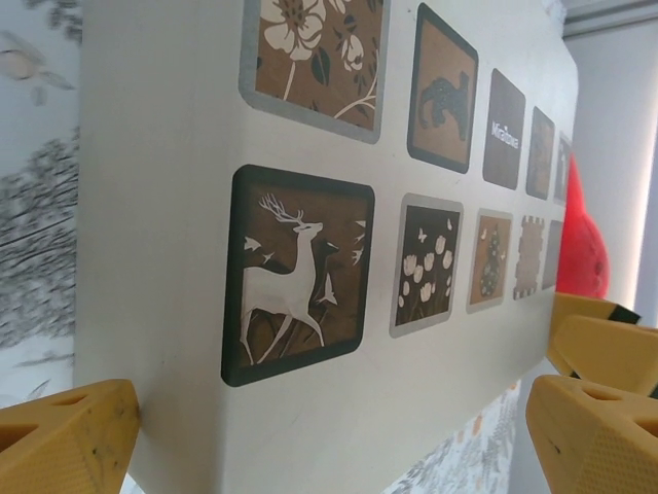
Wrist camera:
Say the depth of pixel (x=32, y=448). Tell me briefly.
6.4 cm.

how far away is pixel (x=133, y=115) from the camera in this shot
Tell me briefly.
Roughly 10.0 cm.

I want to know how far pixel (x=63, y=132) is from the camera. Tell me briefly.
Somewhere near 11.9 cm.

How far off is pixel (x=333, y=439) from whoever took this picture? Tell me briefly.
Around 10.6 cm.

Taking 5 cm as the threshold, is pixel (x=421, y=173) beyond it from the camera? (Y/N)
Y

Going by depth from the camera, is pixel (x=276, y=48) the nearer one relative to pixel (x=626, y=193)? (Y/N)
Y

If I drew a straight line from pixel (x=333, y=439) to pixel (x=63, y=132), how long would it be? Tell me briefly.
roughly 11.7 cm

